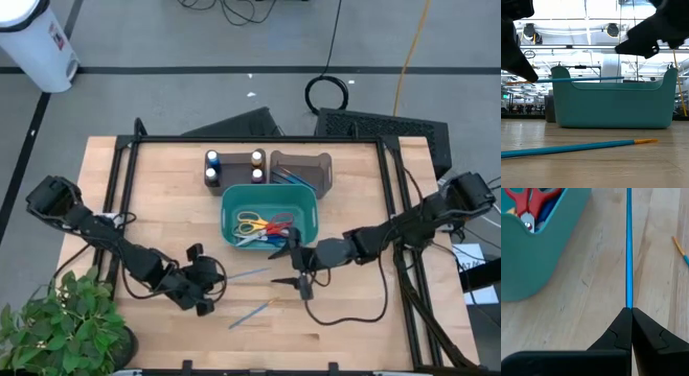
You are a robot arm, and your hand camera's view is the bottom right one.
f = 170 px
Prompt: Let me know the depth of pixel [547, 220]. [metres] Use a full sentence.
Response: The camera is separated from pixel [547, 220] by 0.149 m.

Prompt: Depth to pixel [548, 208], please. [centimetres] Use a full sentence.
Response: In this image, the depth of pixel [548, 208] is roughly 24.8 cm.

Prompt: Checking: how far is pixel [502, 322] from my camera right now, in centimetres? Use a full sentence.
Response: Looking through the camera, pixel [502, 322] is about 18.9 cm away.

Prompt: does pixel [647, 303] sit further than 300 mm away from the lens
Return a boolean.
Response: false

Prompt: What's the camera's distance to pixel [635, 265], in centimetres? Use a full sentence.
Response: Along the camera's viewing axis, pixel [635, 265] is 21.2 cm out.

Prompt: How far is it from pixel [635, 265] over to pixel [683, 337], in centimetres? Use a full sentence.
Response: The straight-line distance between pixel [635, 265] and pixel [683, 337] is 10.0 cm.

